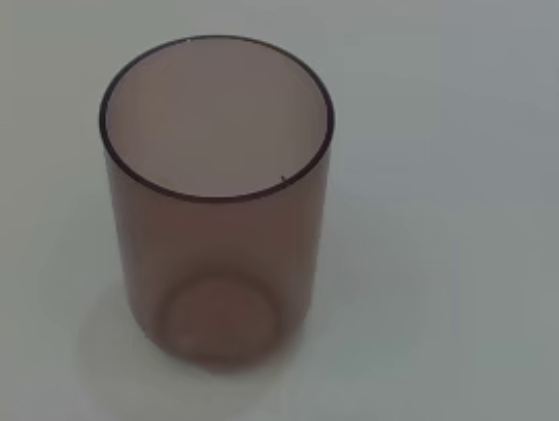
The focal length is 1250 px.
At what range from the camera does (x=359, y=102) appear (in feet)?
1.62

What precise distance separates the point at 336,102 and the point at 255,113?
11.6 centimetres

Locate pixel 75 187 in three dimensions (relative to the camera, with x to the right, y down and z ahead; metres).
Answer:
(-0.074, -0.008, 0.459)

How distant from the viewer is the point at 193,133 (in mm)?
391

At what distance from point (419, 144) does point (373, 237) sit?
0.05m

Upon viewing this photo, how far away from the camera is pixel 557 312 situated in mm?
429

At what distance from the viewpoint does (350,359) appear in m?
0.41

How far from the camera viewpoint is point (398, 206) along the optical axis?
45.9 cm

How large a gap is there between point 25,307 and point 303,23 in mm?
178

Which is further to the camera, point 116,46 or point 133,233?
point 116,46

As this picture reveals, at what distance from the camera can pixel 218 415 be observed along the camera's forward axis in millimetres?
396

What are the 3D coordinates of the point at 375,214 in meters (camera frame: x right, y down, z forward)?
(0.035, 0.001, 0.456)

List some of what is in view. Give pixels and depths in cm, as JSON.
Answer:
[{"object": "pinkish-brown cup", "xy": [218, 204], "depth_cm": 33.5}]

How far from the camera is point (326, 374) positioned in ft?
1.34

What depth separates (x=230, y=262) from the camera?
358 mm

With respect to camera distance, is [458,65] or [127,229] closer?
[127,229]

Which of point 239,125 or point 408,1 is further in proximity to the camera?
point 408,1

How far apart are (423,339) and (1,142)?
0.17m
